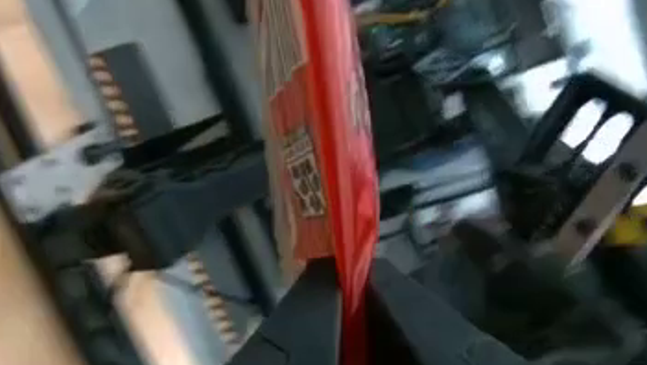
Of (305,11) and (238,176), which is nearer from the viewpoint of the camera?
(305,11)

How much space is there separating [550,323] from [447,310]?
10.9cm

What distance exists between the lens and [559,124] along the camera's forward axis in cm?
20.4

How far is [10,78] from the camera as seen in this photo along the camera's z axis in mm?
570

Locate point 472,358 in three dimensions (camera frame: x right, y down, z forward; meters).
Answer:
(0.016, 0.020, 0.067)

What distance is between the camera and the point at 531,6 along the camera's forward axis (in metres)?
3.719

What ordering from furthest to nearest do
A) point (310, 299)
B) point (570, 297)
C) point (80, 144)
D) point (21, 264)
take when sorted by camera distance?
point (80, 144) > point (21, 264) > point (570, 297) > point (310, 299)

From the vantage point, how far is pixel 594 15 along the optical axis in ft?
11.919

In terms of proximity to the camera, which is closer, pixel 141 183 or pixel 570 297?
pixel 570 297

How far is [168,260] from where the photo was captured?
0.527m

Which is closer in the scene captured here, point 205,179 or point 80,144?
point 205,179

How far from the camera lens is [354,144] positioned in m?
0.097

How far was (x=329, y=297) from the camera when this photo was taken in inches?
3.35

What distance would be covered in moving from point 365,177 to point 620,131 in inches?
5.08

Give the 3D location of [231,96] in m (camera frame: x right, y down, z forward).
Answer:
(-0.133, -0.122, 0.847)

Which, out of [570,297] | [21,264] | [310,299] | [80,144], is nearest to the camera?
[310,299]

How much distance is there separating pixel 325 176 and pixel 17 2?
0.653 m

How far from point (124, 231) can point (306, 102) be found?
18.16 inches

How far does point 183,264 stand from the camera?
819 mm

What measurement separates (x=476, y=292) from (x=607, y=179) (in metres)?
0.053

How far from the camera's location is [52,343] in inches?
21.33

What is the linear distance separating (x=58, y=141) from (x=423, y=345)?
2.047 ft

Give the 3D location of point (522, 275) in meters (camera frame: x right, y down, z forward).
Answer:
(0.058, 0.027, 0.179)
